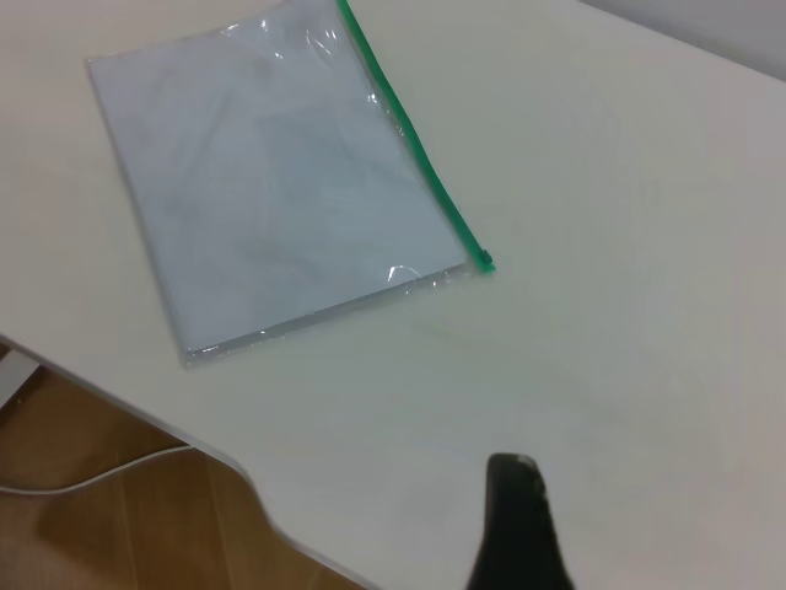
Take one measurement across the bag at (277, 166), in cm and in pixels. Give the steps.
True size ≈ 22.1 cm
Edges: (137, 213), (398, 126)
Size in pixels = √((398 - 137)² + (213 - 126)²) = 275 px
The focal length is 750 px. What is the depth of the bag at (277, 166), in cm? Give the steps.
Distance = focal length × true size / size in pixels = 750 × 22.1 / 275 = 60.3 cm
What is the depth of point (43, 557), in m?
1.198
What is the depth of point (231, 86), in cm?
63.4
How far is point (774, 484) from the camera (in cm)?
49.2
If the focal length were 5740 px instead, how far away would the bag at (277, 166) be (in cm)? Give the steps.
Distance = focal length × true size / size in pixels = 5740 × 22.1 / 275 = 461.3 cm
